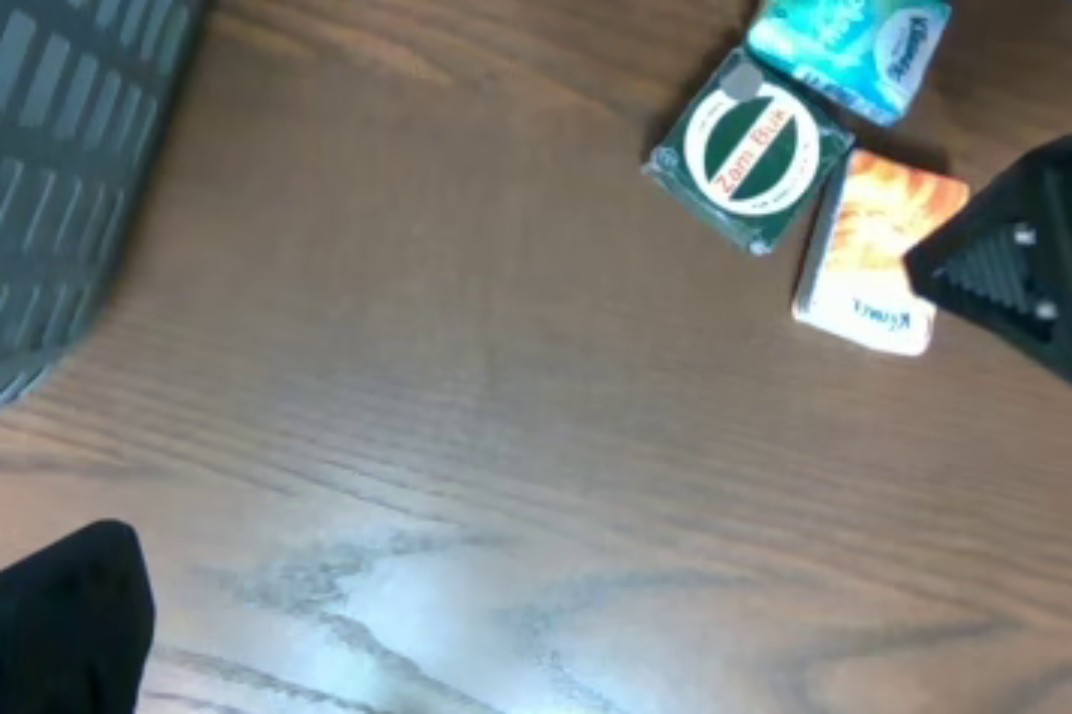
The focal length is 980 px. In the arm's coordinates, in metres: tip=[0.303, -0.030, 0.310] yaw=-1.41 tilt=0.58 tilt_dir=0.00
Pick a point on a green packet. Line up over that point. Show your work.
Green packet: at (757, 146)
Spot straight below the gripper: (530, 400)
Gap right in the picture: about 0.090 m
Gap up in the picture: about 0.105 m
Picture right, in the arm's axes = (cos(yaw), sin(yaw)) = (cos(-1.41), sin(-1.41)) = (0.160, -0.987)
Picture up, in the arm's axes = (-sin(yaw), cos(yaw)) = (0.987, 0.160)
Move = gap right * picture right + gap up * picture up = 0.090 * (0.160, -0.987) + 0.105 * (0.987, 0.160) = (0.118, -0.072) m
Goal = tip + move = (0.303, -0.030) + (0.118, -0.072) = (0.421, -0.102) m
Distance to move = sqrt(0.118^2 + (-0.072)^2) = 0.138 m
Lined up already (within 0.02 m)? 0.138 >= 0.02, so no
